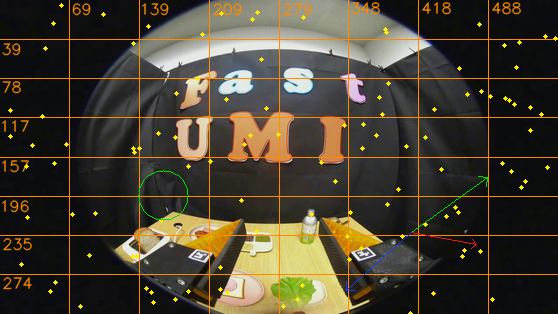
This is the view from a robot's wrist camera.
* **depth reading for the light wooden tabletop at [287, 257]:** 429 millimetres
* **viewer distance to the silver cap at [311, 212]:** 509 millimetres
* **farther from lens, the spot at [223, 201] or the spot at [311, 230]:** the spot at [223, 201]
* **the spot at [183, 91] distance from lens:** 719 millimetres
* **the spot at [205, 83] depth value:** 721 millimetres
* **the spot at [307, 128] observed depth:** 763 millimetres
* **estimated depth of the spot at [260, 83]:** 731 millimetres
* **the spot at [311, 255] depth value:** 434 millimetres
